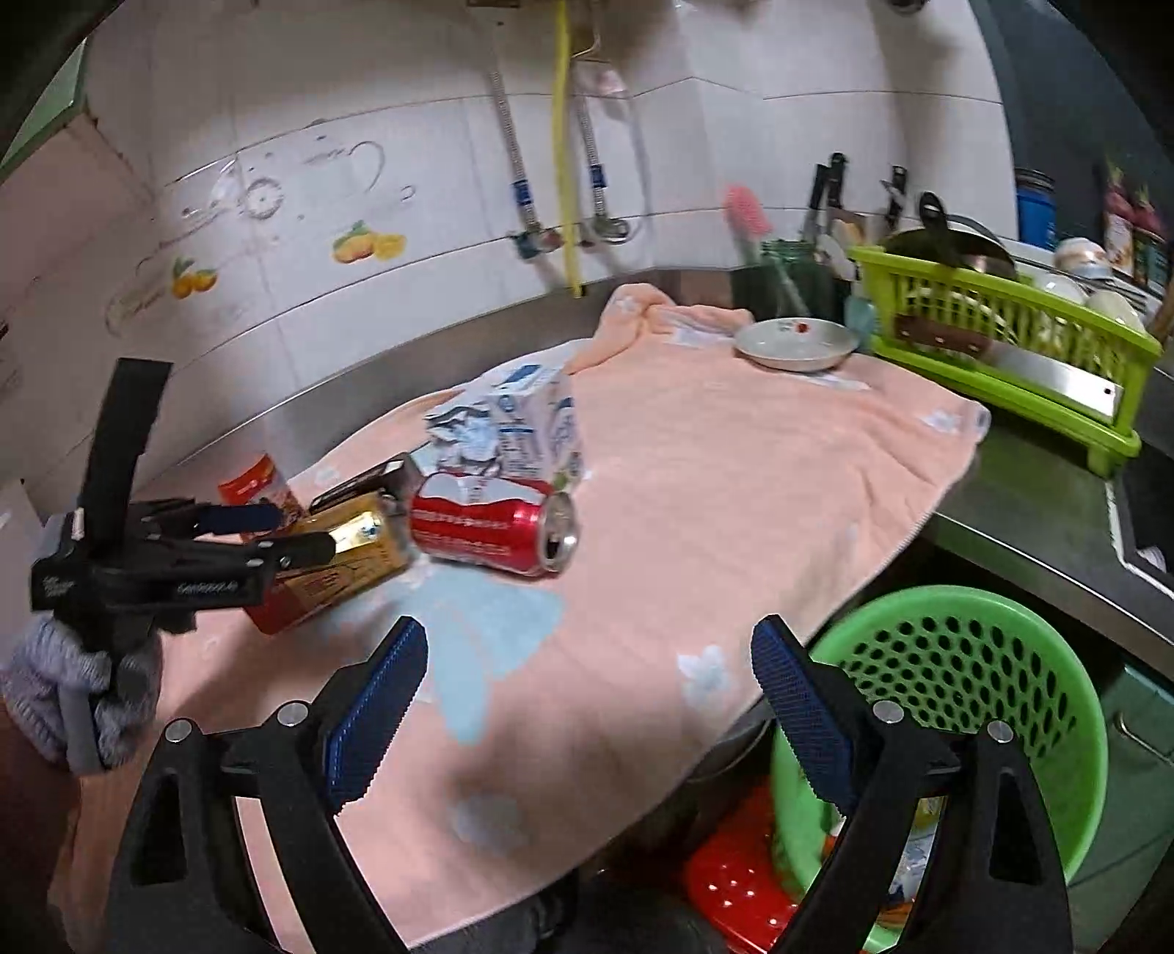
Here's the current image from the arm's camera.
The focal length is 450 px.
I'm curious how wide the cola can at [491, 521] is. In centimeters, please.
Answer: 5.8 cm
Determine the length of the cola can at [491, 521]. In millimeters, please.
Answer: 121 mm
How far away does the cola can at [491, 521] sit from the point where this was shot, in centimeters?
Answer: 28.1 cm
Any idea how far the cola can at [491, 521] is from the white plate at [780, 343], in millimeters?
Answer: 520 mm
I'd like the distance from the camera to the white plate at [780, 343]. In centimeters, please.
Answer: 58.8 cm
